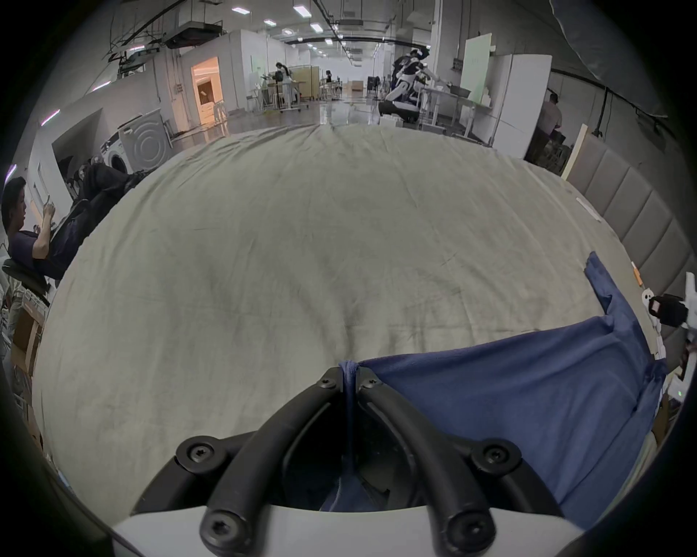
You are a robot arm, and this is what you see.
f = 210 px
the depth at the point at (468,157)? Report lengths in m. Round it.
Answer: 0.46 meters
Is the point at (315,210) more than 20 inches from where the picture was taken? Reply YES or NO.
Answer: NO
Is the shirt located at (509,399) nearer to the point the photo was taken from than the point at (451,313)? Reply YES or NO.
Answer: YES
